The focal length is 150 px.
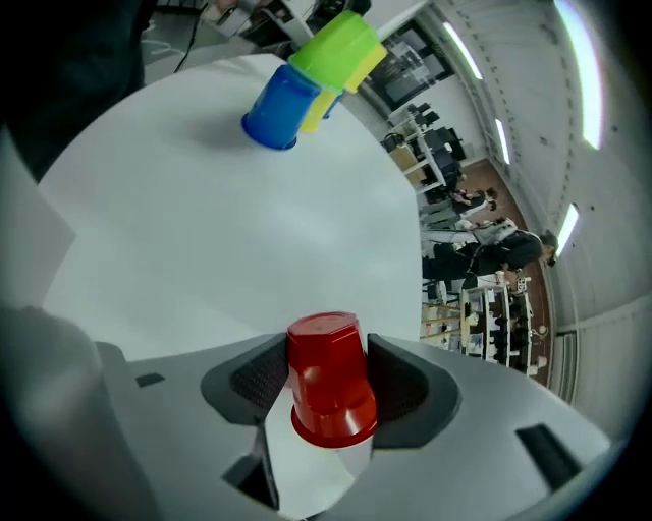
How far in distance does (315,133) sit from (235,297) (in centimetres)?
25.7

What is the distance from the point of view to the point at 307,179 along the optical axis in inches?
6.91

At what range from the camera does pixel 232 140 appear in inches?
4.83

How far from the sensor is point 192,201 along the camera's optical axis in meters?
0.096

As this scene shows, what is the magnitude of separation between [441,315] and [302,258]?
3.324 metres

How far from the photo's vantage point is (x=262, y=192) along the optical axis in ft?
0.446

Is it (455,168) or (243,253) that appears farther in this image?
(455,168)

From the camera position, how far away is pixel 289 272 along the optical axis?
0.140m

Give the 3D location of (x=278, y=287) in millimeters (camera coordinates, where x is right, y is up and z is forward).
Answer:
(-42, -24, 131)

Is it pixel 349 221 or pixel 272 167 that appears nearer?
pixel 272 167

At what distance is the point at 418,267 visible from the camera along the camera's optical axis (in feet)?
1.116

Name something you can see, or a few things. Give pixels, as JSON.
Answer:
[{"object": "red cup", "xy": [328, 379]}]

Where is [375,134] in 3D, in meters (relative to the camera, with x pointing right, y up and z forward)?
(0.983, 2.535, 2.535)

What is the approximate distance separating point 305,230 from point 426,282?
2.883 m

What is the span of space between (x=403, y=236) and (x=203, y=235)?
0.349 m

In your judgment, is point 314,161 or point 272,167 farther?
point 314,161

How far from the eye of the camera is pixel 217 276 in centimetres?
10.2

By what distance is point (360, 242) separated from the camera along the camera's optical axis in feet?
0.703
